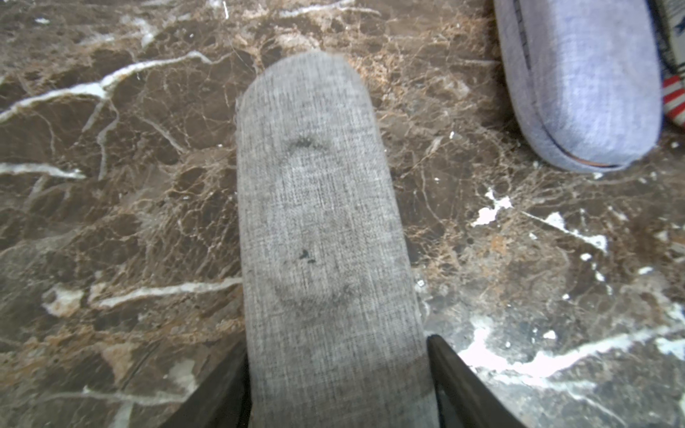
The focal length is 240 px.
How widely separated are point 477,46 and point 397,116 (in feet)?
0.222

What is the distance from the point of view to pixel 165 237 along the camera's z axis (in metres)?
0.115

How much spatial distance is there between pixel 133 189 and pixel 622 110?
0.220 metres

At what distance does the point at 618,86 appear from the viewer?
97mm

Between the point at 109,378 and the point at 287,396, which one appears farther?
the point at 109,378

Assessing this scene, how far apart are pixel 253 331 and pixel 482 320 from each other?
101 millimetres

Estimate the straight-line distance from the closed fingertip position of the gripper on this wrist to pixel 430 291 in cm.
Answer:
4.9

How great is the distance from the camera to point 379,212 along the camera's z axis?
84mm

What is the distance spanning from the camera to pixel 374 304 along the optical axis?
0.254 ft

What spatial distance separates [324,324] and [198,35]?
164 mm

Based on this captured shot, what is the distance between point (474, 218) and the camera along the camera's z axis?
12.1 cm

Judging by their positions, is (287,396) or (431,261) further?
(431,261)

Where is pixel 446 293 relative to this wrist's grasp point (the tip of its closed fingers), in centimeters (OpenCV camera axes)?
(5.0, -1.5, 1.8)

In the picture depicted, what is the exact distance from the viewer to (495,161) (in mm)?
128

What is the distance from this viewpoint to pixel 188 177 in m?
0.121

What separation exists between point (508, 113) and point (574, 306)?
98 millimetres

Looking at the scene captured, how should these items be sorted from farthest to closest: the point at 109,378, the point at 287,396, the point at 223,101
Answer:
the point at 223,101 → the point at 109,378 → the point at 287,396

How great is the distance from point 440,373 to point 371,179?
6.5 cm

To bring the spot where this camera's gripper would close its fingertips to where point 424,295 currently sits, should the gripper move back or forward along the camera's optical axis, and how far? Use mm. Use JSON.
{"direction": "forward", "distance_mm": 17}

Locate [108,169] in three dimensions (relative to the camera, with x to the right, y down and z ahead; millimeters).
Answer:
(-117, -21, 121)

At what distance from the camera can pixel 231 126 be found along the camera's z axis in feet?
0.419

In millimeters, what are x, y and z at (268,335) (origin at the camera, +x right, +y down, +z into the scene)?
(-22, 35, 74)

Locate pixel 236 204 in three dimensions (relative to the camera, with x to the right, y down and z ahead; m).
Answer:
(-0.051, -0.004, 0.119)

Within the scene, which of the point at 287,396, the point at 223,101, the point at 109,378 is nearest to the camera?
the point at 287,396

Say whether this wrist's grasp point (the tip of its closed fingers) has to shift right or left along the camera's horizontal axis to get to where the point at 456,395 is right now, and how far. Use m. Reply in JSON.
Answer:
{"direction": "right", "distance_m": 0.034}

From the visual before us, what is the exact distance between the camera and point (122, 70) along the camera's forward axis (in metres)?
0.133
